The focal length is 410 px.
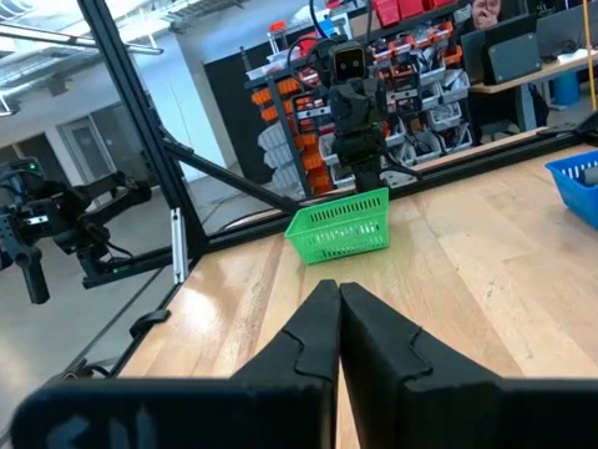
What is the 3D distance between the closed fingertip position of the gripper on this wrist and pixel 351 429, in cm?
22.9

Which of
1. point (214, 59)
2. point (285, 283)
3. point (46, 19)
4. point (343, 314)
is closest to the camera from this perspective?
point (343, 314)

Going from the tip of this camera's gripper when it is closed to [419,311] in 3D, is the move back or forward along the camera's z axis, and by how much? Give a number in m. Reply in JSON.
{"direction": "forward", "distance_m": 0.294}

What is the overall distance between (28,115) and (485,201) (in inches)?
207.68

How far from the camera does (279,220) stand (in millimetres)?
787

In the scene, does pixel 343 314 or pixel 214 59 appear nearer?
pixel 343 314

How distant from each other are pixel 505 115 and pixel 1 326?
419.0cm

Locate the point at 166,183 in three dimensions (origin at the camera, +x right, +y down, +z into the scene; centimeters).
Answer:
(-24.9, -7.6, 75.8)

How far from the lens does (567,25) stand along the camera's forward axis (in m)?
2.082

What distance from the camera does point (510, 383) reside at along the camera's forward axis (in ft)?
0.115

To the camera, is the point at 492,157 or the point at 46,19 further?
the point at 46,19

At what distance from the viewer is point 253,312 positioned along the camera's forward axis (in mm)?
512

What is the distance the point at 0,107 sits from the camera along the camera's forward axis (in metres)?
4.449

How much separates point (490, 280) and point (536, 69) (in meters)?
2.148

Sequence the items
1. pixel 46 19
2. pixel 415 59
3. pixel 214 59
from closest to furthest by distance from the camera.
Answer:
pixel 415 59, pixel 46 19, pixel 214 59

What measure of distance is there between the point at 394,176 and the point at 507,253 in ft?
1.168

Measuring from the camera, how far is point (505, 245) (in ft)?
1.530

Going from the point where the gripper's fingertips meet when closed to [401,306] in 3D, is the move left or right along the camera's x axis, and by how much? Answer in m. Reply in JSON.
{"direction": "right", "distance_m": 0.097}

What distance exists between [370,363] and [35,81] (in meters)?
5.460

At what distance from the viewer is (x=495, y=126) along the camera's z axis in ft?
8.512

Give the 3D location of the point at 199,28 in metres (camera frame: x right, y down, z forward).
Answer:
(-1.087, -2.152, 4.426)

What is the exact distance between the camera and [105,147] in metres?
4.717

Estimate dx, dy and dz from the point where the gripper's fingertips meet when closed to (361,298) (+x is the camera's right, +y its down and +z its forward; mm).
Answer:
(5, -3, -17)

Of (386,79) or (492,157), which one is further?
(386,79)

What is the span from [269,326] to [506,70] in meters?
2.165

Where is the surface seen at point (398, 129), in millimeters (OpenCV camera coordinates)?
(567, -544, 2321)

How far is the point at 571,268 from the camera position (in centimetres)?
38.6
